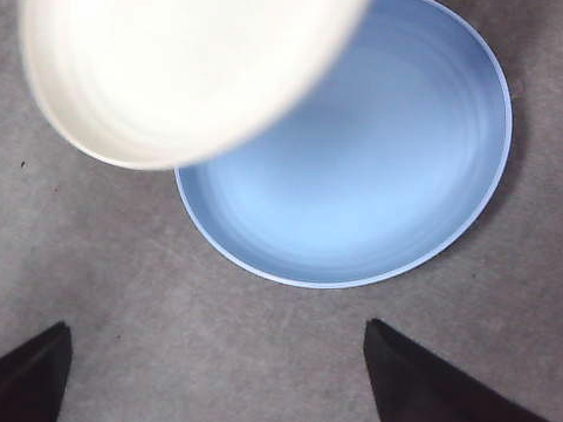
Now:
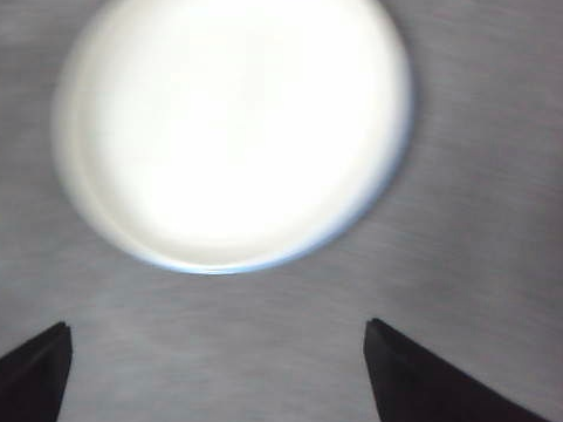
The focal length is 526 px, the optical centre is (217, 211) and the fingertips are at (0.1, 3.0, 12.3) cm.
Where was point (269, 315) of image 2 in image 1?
[344, 336]
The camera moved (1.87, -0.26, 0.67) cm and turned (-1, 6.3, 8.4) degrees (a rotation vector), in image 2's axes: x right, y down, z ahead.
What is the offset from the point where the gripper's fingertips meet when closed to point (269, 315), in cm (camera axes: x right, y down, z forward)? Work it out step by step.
Match in image 1: (344, 336)
Lens distortion: small
With the camera's turn undone = (344, 336) rotated by (1, -6.3, -8.4) degrees = (300, 309)
Disparity in x = 300 - 269 = 31 px
Pixels from centre = 300 - 217 = 83 px
Depth = (focal length · move right - pixels from centre · move ahead) / disparity = (526 · 1.87 - 83 · 0.67) / 31 = (983.62 - 55.61) / 31 = 928.01 / 31 = 29.9 cm
Right of the camera = (x - centre x) · depth / focal length = (269 - 217) · 29.9 / 526 = 3.0 cm
Down from the camera = (y - centre y) · depth / focal length = (315 - 211) · 29.9 / 526 = 5.9 cm
Offset = (right, down, depth) - fingertips = (3.0, 5.9, 29.9) - (0.1, 3.0, 12.3) = (2.9, 2.9, 17.6) cm
Would the fingertips close on that exact spot? no
